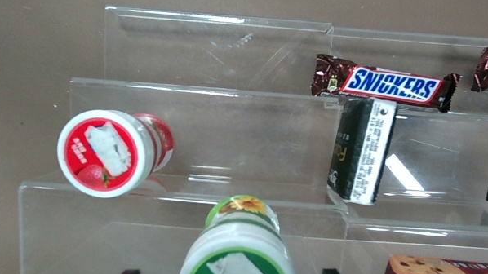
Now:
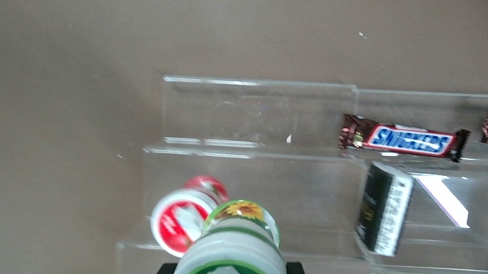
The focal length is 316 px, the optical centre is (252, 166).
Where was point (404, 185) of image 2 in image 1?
[386, 113]
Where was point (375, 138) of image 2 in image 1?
[352, 80]
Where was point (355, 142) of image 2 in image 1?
[329, 86]
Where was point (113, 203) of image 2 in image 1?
[45, 161]
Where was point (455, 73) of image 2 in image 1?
[443, 17]
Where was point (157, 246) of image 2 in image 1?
[69, 185]
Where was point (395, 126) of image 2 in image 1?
[375, 69]
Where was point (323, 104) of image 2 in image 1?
[294, 47]
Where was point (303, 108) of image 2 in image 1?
[271, 51]
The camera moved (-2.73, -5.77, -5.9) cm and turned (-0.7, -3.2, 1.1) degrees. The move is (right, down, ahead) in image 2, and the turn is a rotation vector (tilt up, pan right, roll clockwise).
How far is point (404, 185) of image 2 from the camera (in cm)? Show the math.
Match in image 1: (386, 113)
Lens distortion: small
Without the rotation = (386, 113) rotated by (0.7, 3.2, -1.1) degrees = (407, 105)
Disparity in y = 105 - 185 = -80 px
Pixels from centre = 105 - 166 = -61 px
Depth = (focal length * move down - pixels from centre * move ahead) / disparity = (316 * (-5.77) - (-61) * (-5.9)) / (-80) = (-1823.32 - 359.9) / (-80) = -2183.22 / (-80) = 27.3 cm
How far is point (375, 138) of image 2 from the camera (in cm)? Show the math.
Match in image 1: (352, 80)
Lens distortion: small
Without the rotation = (352, 80) rotated by (0.7, 3.2, -1.1) degrees = (370, 72)
Disparity in y = 72 - 138 = -66 px
Pixels from centre = 72 - 166 = -94 px
Depth = (focal length * move down - pixels from centre * move ahead) / disparity = (316 * (-5.77) - (-94) * (-5.9)) / (-66) = (-1823.32 - 554.6) / (-66) = -2377.92 / (-66) = 36.0 cm
